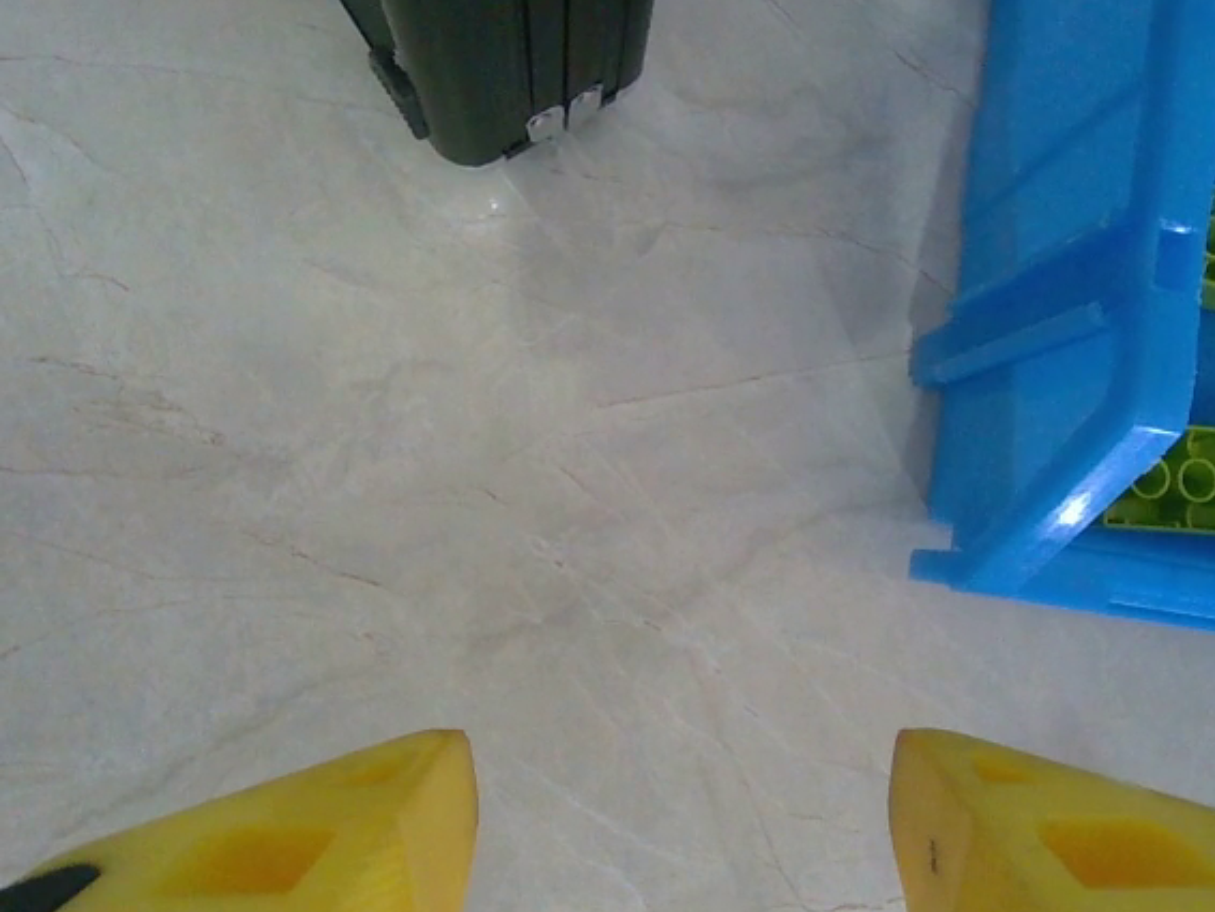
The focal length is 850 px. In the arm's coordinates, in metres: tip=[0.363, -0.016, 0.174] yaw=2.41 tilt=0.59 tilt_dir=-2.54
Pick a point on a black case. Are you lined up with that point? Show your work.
Black case: pixel (505, 39)
Where the gripper would land: (594, 640)
Error right in the image ≈ -0.025 m
Error up in the image ≈ 0.132 m
Image right, in the arm's axes = (cos(yaw), sin(yaw)) = (cos(2.41), sin(2.41)) = (-0.744, 0.668)
Image up, in the arm's axes = (-sin(yaw), cos(yaw)) = (-0.668, -0.744)
Move = error right * image right + error up * image up = -0.025 * (-0.744, 0.668) + 0.132 * (-0.668, -0.744) = (-0.070, -0.115) m
New position = tip + move = (0.363, -0.016) + (-0.070, -0.115) = (0.293, -0.131) m
Distance to move = sqrt((-0.070)^2 + (-0.115)^2) = 0.135 m
Lined up (within 0.02 m)? 0.135 >= 0.02, so no
